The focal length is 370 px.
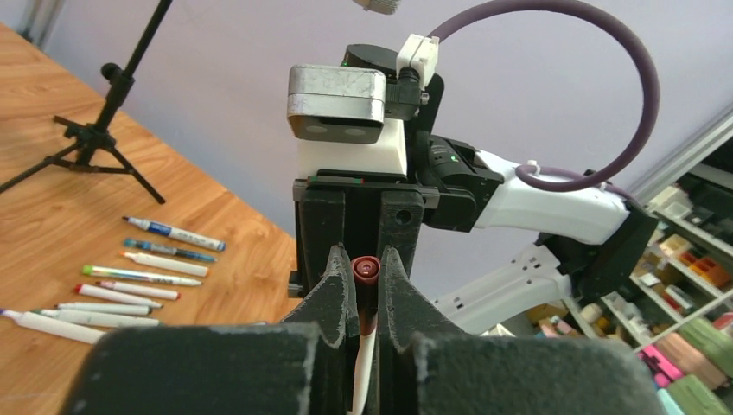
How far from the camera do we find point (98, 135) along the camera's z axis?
46.0 cm

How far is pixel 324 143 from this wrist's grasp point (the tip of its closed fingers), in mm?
69

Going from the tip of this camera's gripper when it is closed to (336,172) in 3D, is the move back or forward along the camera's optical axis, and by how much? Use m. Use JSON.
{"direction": "forward", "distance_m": 0.047}

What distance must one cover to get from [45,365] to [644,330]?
4590 mm

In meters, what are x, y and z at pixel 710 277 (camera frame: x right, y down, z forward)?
(3.208, 0.628, 3.510)

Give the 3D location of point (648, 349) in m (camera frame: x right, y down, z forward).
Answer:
(2.513, 1.266, 3.370)

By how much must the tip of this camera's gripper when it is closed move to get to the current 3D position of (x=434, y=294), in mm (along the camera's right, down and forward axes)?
(135, 165, 669)

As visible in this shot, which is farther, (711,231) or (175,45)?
(711,231)

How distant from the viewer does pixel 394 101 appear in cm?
16.4

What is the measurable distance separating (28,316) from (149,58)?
20.44 inches

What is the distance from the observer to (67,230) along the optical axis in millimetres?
420

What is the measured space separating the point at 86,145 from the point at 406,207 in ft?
1.548

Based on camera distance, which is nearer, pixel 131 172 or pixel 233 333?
pixel 233 333

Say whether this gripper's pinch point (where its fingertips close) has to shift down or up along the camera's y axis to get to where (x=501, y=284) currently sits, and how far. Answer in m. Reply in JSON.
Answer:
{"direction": "down", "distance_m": 0.072}

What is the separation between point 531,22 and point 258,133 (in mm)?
517

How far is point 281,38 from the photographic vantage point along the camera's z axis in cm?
64.9

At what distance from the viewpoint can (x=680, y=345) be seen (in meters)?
3.215

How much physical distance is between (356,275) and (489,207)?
23.5 centimetres

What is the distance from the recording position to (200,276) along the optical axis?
1.638 feet

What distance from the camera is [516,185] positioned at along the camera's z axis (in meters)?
0.323

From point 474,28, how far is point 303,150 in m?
0.552

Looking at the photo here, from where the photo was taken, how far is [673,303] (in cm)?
358.7

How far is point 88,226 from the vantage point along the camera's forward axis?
44.2 centimetres

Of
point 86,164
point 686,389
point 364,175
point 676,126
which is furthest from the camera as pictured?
point 686,389

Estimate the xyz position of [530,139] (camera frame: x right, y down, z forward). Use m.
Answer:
(0.288, -0.131, 0.684)

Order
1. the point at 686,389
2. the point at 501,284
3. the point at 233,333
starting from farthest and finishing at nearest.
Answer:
the point at 686,389
the point at 501,284
the point at 233,333

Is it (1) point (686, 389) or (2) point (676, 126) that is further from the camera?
(1) point (686, 389)
